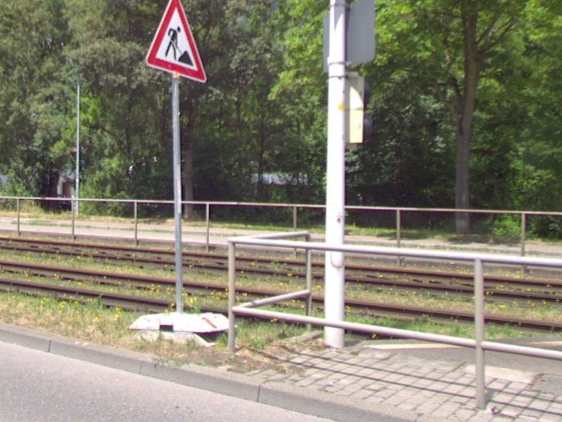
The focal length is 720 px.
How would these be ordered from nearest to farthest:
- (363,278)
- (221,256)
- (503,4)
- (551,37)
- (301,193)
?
(363,278), (221,256), (551,37), (503,4), (301,193)

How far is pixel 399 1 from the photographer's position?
18825 millimetres

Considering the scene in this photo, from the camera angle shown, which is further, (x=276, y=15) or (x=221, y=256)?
(x=276, y=15)

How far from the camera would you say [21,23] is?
38.7 meters

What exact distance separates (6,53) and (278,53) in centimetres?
1783

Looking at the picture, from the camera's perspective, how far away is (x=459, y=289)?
10.4 meters

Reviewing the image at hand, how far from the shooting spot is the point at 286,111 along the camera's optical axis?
31.1 m

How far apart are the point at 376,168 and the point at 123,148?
10629 mm

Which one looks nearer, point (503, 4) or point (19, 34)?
point (503, 4)

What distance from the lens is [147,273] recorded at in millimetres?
11889

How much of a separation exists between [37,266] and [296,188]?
70.7 ft

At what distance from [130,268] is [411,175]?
20.9m

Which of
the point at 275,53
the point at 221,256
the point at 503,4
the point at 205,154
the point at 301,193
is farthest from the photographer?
the point at 301,193

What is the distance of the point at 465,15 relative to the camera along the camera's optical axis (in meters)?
20.0

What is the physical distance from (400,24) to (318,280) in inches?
347

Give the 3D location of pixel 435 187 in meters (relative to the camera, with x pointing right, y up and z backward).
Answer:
(5.99, 0.96, -30.42)

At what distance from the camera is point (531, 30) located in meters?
16.8

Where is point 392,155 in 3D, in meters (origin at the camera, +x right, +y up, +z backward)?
(4.20, 2.10, -29.09)

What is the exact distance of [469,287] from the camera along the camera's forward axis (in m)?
11.2

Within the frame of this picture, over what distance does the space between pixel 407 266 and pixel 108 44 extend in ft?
43.1

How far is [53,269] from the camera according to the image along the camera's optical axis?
11246mm

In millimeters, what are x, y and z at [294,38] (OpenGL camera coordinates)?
(532, 6975, -30287)

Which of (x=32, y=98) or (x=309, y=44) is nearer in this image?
(x=309, y=44)
